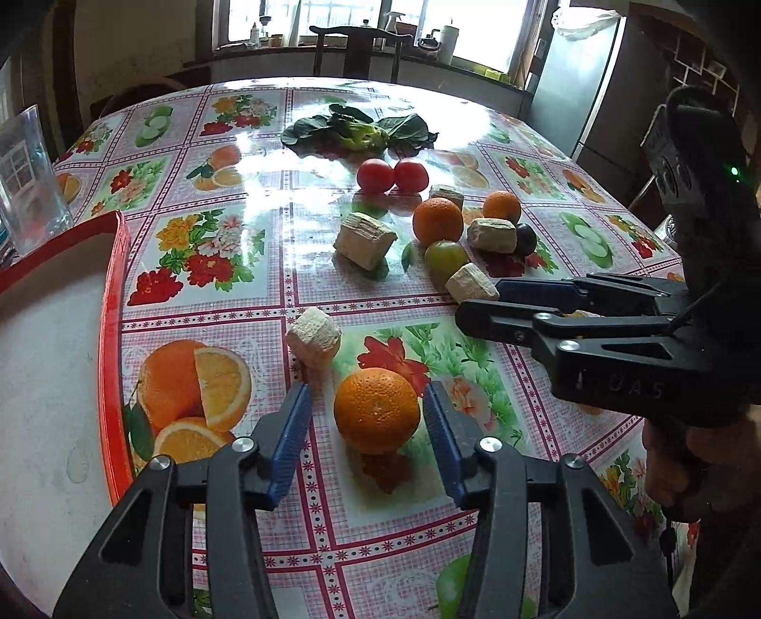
In the real world, how wide is the pale chunk at (x=363, y=239)?

3.3 centimetres

From where this photo was taken, how far away is the green fruit at (x=445, y=256)?

17.3 centimetres

Give me the direct distance from the pale chunk at (x=363, y=239) to the green fruit at (x=445, y=256).

5.1 centimetres

